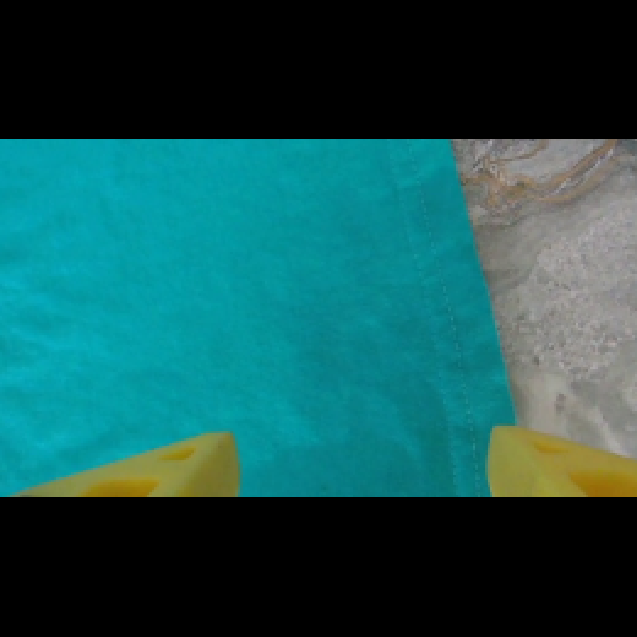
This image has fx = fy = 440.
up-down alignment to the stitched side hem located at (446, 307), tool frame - Up: 11mm
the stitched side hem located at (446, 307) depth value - 129mm
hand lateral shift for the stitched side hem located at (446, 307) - Right: 25mm
